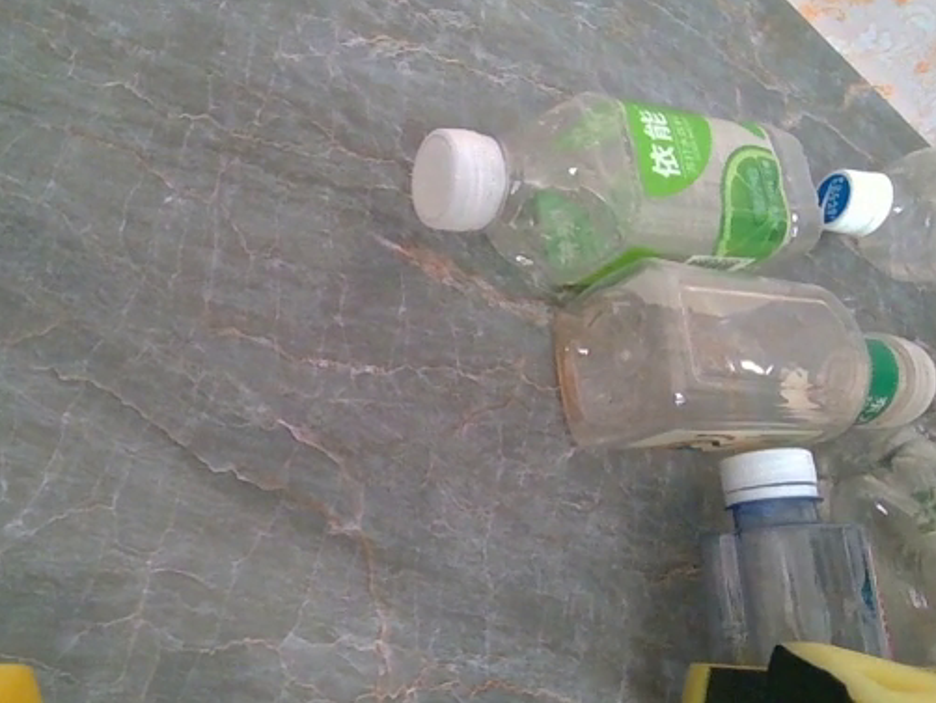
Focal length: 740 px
Input: Should the gripper head left in the camera's view if it wants to get sideways closer to the white-labelled bottle at pixel [918, 217]?
Output: no
Input: A point further along the ray from the lime bottle at pixel [608, 183] past the white-labelled bottle at pixel [918, 217] lies on which side of the white-labelled bottle at pixel [918, 217], left or right?
Output: right
Input: Moving the lime bottle at pixel [608, 183] and the white-labelled bottle at pixel [918, 217] only sideways so that one eclipses the other as seen from the camera, which does the eclipsing, the lime bottle at pixel [608, 183] or the white-labelled bottle at pixel [918, 217]?
Output: the lime bottle
Input: With view-space z negative in front of the camera, would the lime bottle at pixel [608, 183] or the white-labelled bottle at pixel [918, 217] have a z of smaller magnitude? Answer the lime bottle at pixel [608, 183] or the white-labelled bottle at pixel [918, 217].
Output: the lime bottle
